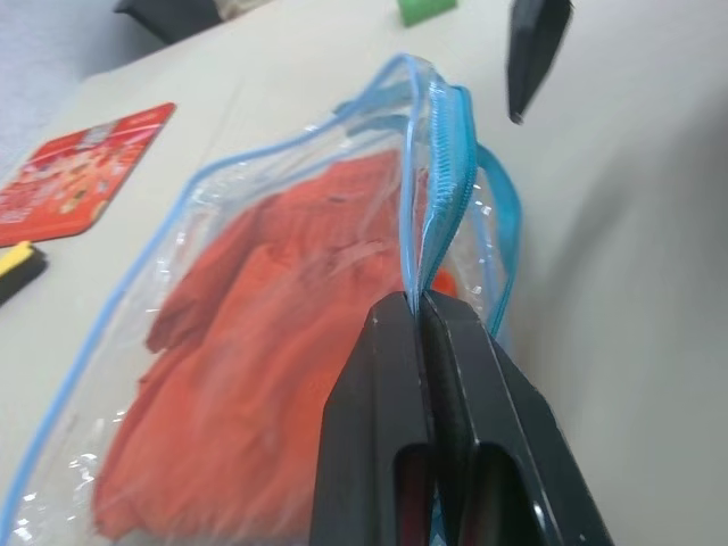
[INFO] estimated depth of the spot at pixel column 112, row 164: 48cm
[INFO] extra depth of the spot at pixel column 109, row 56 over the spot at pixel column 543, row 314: 60cm
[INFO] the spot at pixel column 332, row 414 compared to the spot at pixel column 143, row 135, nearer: The spot at pixel column 332, row 414
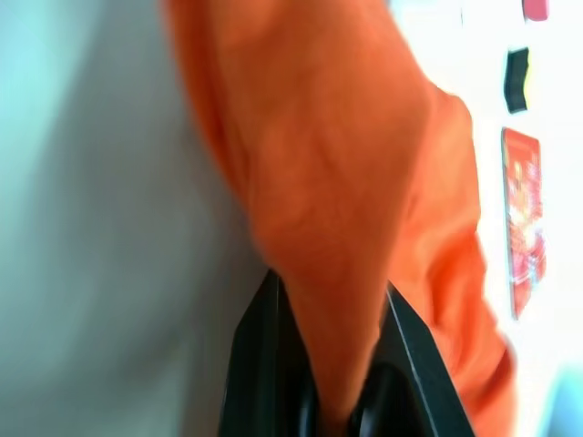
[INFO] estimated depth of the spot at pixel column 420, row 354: 6cm
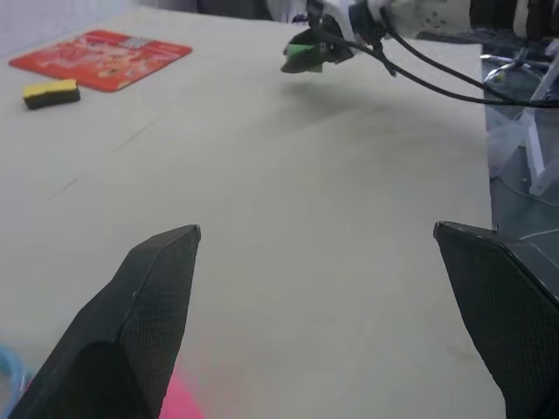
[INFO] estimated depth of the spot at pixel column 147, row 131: 42cm
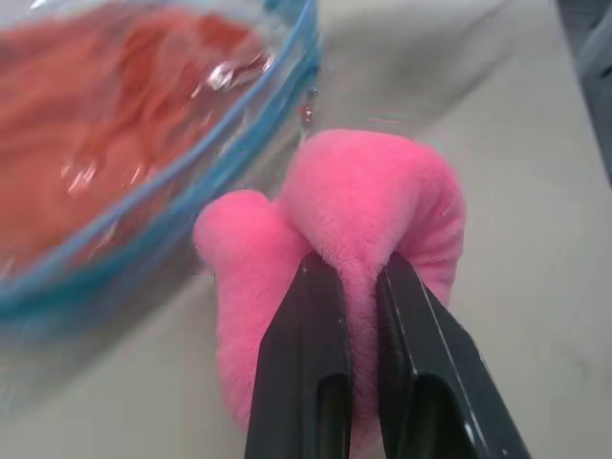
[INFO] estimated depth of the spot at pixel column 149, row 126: 20cm
